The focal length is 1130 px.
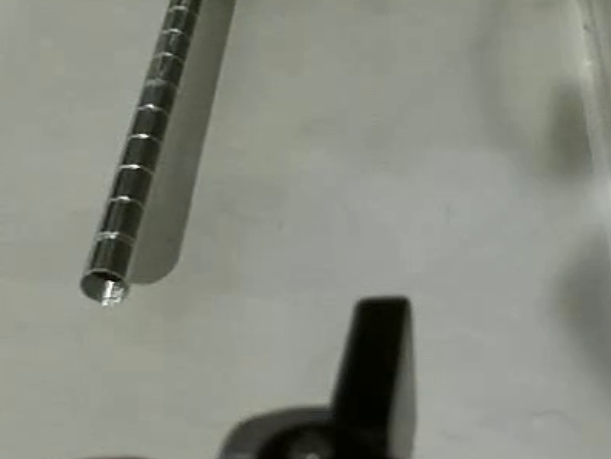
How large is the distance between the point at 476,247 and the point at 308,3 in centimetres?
26.1

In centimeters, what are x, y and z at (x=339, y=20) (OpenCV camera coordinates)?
(2.5, -14.8, 81.3)

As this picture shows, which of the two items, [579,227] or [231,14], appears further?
[231,14]

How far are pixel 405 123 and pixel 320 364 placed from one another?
0.704ft

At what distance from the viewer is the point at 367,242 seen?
0.648m

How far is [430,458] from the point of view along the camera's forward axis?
0.541 metres

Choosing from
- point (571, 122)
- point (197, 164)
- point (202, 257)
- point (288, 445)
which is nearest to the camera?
point (288, 445)

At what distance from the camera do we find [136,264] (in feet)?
2.018

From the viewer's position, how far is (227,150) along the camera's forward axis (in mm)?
694

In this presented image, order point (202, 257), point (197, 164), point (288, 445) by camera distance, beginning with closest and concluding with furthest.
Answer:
point (288, 445)
point (202, 257)
point (197, 164)

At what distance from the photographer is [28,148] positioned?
67.3 centimetres

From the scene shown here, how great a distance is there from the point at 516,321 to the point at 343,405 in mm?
497

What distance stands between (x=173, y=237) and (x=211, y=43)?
7.40 inches

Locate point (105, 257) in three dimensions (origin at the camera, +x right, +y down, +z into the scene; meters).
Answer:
(-0.093, 0.014, 0.569)

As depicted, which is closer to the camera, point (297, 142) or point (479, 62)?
point (297, 142)

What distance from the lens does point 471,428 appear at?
0.554m

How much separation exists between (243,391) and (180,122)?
209mm

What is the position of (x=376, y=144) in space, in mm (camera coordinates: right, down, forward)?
(45, -54, 715)

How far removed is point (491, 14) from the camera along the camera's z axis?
2.778 ft

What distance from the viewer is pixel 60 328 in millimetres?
580

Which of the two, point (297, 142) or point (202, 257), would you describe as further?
point (297, 142)

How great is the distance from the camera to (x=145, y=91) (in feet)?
2.202

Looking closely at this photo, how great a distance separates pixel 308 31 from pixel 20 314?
0.311 meters
